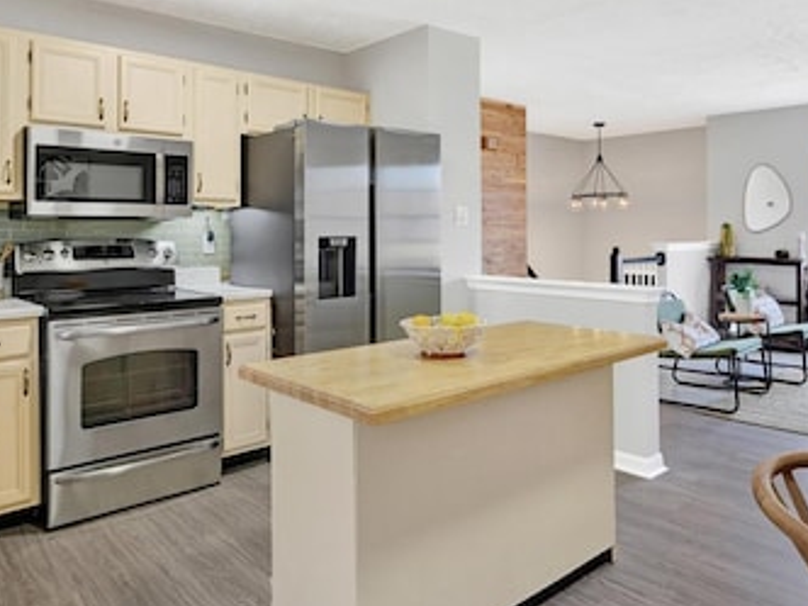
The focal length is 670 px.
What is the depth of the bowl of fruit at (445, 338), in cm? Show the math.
Endpoints: (403, 332), (480, 326)
Physical size ≈ 23.3 cm
Size in the image = √((480 − 403)² + (332 − 326)²) = 77 px
Depth = focal length × physical size / size in the image = 670 × 23.3 / 77 = 202.7 cm
